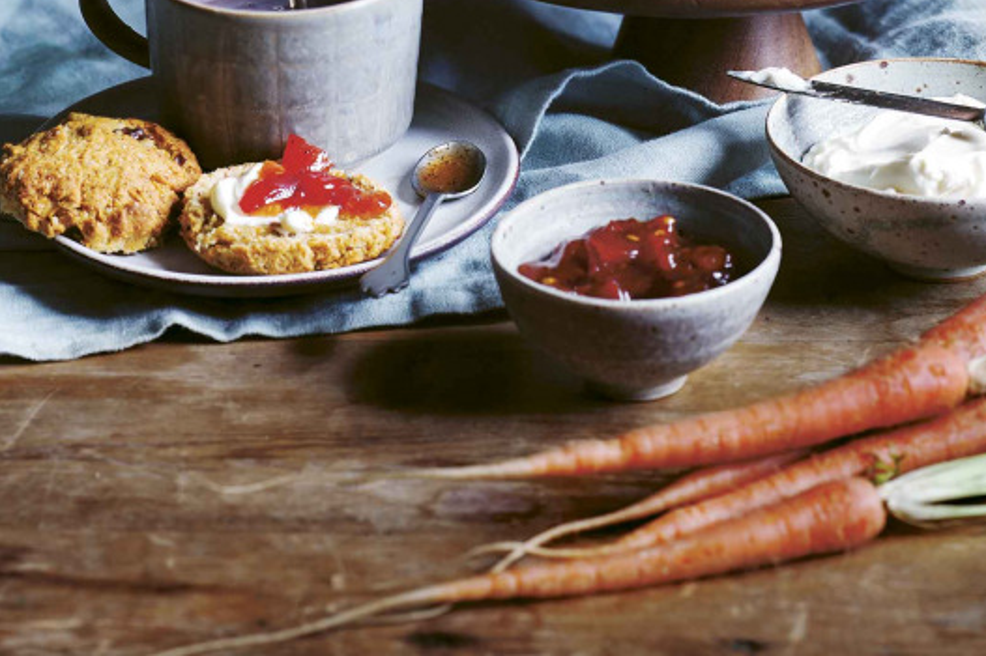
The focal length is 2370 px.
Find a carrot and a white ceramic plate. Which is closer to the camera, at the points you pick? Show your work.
Carrot: pixel (839, 397), depth: about 74.9 cm
White ceramic plate: pixel (378, 167), depth: about 87.3 cm
Comparison: 74.9 < 87.3
Closer to the camera: carrot
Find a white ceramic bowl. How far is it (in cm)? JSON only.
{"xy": [934, 219], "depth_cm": 79.5}
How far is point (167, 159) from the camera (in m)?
0.831
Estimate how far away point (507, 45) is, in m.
1.003
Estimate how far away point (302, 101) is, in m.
0.836
